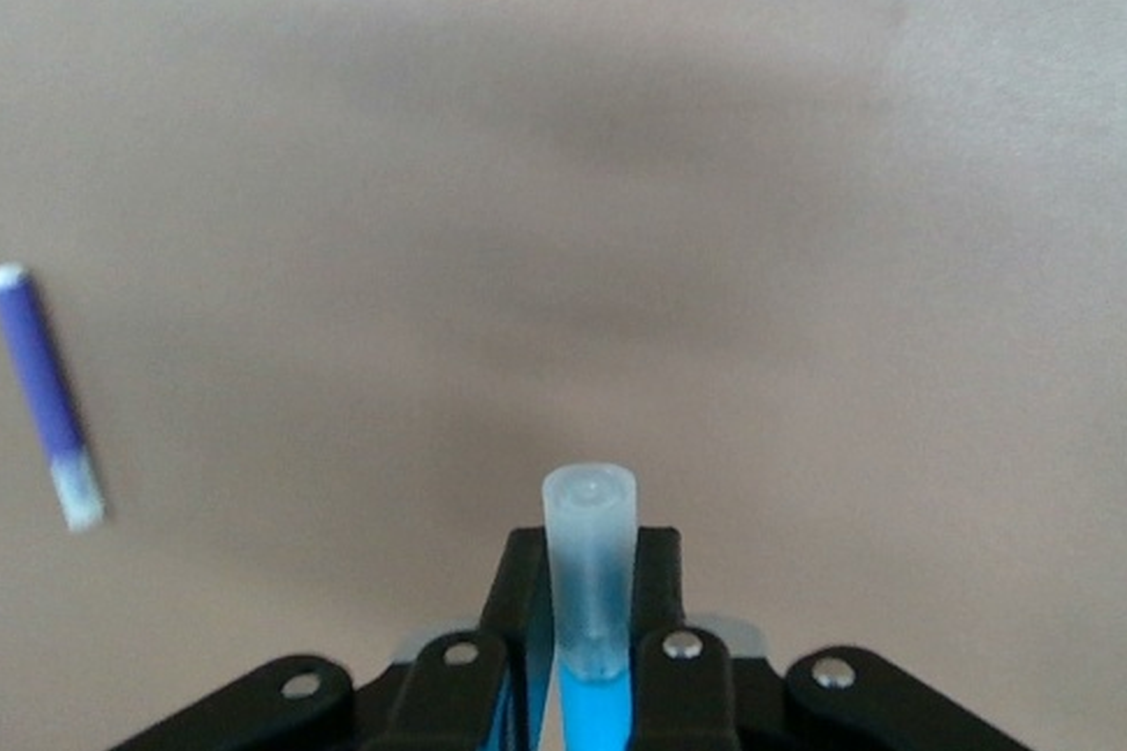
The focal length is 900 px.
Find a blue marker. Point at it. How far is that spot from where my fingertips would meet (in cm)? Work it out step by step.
Where the fingertips would meet: at (593, 578), depth ≈ 16.4 cm
Blue marker: at (22, 316), depth ≈ 44.0 cm
Forward = object depth - fingertip depth = 44.0 - 16.4 = 27.6 cm
Right of the fingertips ≈ -30.1 cm
Down from the fingertips ≈ -2.8 cm
Straight-line distance = √(forward² + right² + down²) = √(27.6² + (-30.1)² + (-2.8)²) = 40.9 cm
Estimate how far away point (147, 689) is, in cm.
47.9
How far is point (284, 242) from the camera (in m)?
0.408
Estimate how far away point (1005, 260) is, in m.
0.338
